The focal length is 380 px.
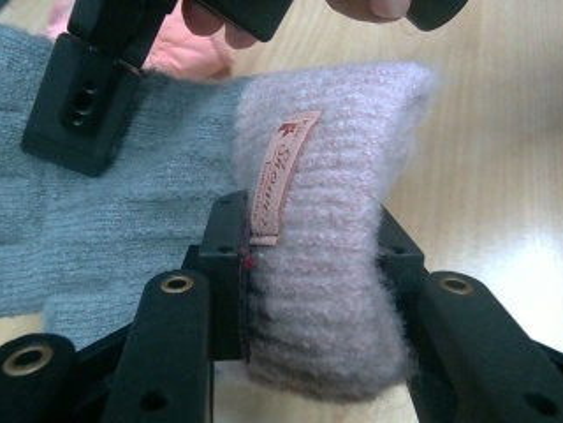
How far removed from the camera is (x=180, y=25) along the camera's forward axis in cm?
26.4

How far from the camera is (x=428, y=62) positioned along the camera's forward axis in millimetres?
263

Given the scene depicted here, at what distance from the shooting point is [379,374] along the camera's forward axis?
0.07m

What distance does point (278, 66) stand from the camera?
0.945ft

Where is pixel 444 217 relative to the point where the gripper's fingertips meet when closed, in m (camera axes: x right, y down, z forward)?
(0.081, -0.003, 0.091)

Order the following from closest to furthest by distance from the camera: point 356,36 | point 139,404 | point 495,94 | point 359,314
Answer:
point 139,404 → point 359,314 → point 495,94 → point 356,36

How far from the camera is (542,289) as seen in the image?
179 mm

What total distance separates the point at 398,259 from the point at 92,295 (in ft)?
0.28

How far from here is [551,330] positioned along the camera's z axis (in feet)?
0.56

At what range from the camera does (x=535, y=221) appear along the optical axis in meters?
0.20

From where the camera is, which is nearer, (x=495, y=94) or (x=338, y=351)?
(x=338, y=351)

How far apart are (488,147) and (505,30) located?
10.3 centimetres

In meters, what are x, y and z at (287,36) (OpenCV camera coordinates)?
(0.005, -0.141, 0.306)

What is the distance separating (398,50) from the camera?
0.28 meters

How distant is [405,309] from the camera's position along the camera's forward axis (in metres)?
0.08

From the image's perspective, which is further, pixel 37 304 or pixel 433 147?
pixel 433 147

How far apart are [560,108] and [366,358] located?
0.744 feet

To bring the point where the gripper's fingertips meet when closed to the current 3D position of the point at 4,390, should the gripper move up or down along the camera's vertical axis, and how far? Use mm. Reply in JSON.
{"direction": "down", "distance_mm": 17}

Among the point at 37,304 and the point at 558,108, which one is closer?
the point at 37,304

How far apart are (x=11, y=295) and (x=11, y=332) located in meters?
0.14

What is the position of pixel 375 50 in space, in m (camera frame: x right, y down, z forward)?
(0.068, -0.116, 0.279)

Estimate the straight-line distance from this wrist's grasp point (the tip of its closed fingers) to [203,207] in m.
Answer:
0.03

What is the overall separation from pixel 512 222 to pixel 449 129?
6.7 centimetres

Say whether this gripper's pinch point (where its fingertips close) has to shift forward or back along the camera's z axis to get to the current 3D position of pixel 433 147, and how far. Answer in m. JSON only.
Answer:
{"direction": "forward", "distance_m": 0.115}

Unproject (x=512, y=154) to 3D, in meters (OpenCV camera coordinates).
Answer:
(0.127, -0.031, 0.217)

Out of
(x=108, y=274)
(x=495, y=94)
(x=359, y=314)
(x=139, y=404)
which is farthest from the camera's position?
(x=495, y=94)
